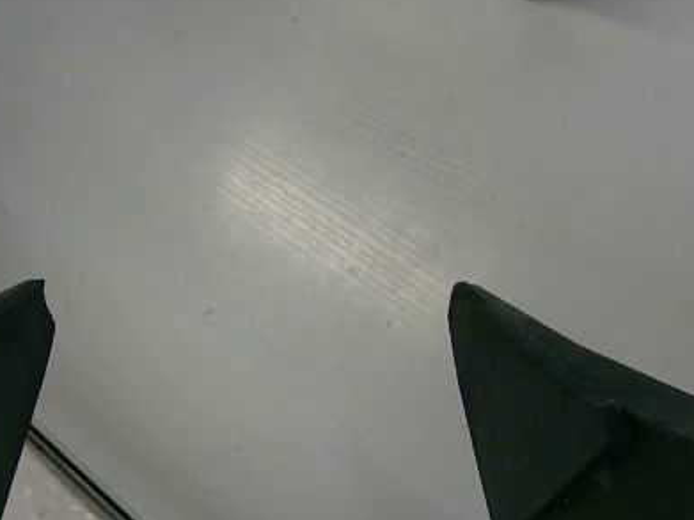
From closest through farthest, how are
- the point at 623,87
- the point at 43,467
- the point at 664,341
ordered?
the point at 664,341 → the point at 623,87 → the point at 43,467

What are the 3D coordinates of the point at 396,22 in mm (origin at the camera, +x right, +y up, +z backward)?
(28, 134, -389)

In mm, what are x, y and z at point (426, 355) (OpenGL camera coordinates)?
(38, -46, -349)

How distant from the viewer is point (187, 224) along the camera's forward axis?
39.4 cm

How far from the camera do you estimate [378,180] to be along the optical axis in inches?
14.66

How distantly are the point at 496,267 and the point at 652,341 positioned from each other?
0.07 m

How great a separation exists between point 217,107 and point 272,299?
122 mm

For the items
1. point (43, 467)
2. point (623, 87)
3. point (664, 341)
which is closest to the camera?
point (664, 341)

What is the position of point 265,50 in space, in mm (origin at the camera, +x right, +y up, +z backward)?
(-49, 125, -405)

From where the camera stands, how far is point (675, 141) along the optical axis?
0.34m

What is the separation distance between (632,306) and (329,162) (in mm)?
165

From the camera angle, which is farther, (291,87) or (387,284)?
(291,87)

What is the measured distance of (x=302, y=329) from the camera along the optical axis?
36.6 centimetres

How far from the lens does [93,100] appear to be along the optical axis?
42.8 cm

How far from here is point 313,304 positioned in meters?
0.37

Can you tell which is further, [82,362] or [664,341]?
[82,362]

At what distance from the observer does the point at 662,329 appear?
0.33 m

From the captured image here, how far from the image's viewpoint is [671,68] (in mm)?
348

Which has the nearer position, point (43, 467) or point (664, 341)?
point (664, 341)

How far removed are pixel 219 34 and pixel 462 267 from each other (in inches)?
8.08

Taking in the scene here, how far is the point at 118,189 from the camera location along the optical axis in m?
0.41

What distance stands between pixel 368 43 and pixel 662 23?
0.15 m

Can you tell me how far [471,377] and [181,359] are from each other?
0.27m
